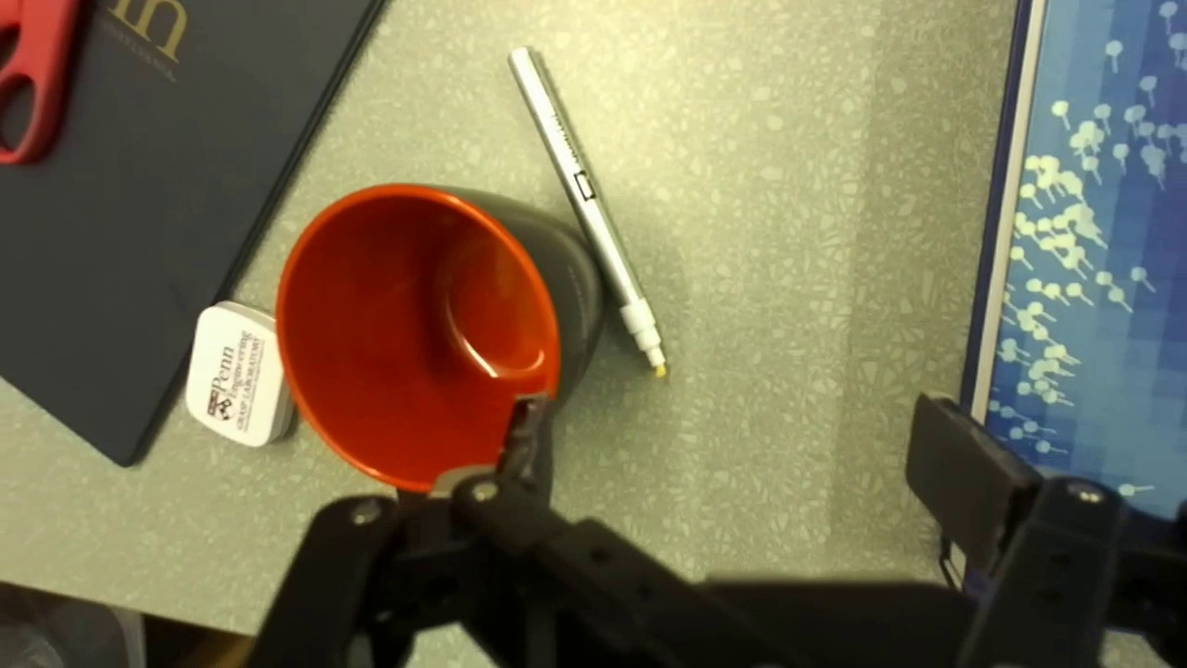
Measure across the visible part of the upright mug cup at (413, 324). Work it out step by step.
True size ≈ 8.9 cm
Edge pixels: (285, 265), (565, 395)
Size in the image = sqrt((565 - 285)^2 + (395 - 265)^2) = 309 px
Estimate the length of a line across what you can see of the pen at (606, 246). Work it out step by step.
True size ≈ 13.0 cm
Edge pixels: (519, 48), (663, 375)
Size in the image = sqrt((663 - 519)^2 + (375 - 48)^2) = 357 px
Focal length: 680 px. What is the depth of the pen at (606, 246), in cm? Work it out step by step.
Distance from the camera = focal length * true size / size in the image = 680 * 13.0 / 357 = 24.8 cm
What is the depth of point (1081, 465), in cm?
19.5
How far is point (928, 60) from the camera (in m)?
0.215
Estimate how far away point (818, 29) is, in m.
0.222
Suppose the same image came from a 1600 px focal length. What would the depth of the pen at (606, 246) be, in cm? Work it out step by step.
Distance from the camera = focal length * true size / size in the image = 1600 * 13.0 / 357 = 58.3 cm
